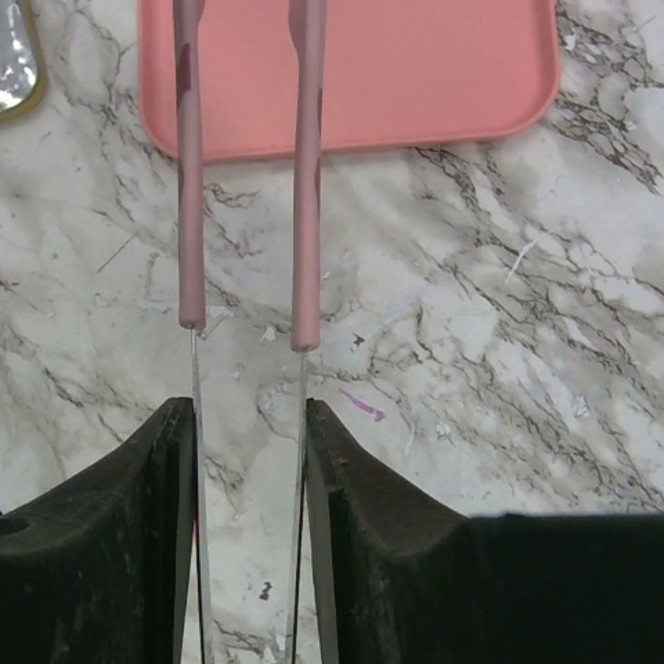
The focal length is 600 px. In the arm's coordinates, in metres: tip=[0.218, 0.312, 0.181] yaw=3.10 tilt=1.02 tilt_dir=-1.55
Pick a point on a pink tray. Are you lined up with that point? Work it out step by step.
Pink tray: at (441, 65)
Where the gripper would land, going straight down: (296, 419)
Offset right in the picture ≈ 0.081 m
Offset up in the picture ≈ 0.188 m
Picture right, in the arm's axes = (cos(yaw), sin(yaw)) = (cos(3.10), sin(3.10)) = (-0.999, 0.042)
Picture up, in the arm's axes = (-sin(yaw), cos(yaw)) = (-0.042, -0.999)
Move = offset right · picture right + offset up · picture up = 0.081 · (-0.999, 0.042) + 0.188 · (-0.042, -0.999) = (-0.089, -0.184) m
Goal = tip + move = (0.218, 0.312) + (-0.089, -0.184) = (0.129, 0.128) m
Length of the move = √((-0.089)² + (-0.184)²) = 0.204 m
Lined up (within 0.02 m)? 0.204 ≥ 0.02, so no
